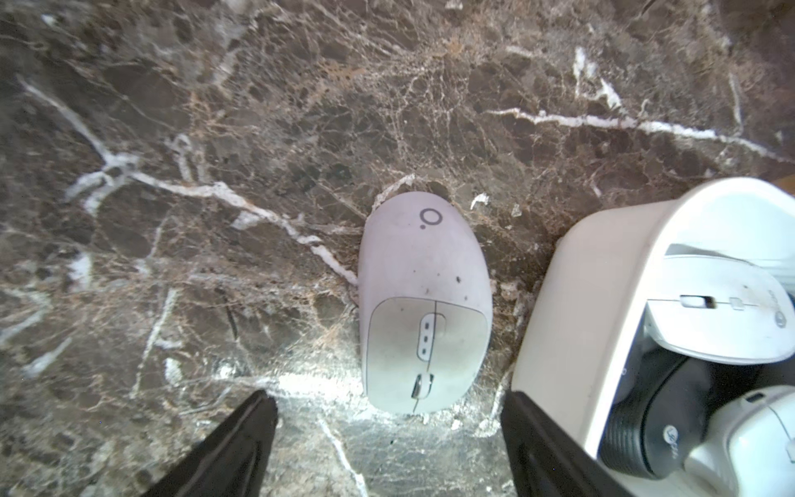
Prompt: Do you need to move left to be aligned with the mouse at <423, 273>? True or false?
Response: False.

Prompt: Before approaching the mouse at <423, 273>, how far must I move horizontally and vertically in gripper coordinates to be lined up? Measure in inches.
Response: You'd move 0.6in to the right and 0.9in up.

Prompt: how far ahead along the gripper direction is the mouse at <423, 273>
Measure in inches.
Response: 1.6in more.

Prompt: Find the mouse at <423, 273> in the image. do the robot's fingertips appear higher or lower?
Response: In the image, the robot's fingertips appear lower than the mouse at <423, 273>.

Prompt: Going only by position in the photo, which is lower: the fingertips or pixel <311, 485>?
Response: Pixel <311, 485> is lower in the photo.

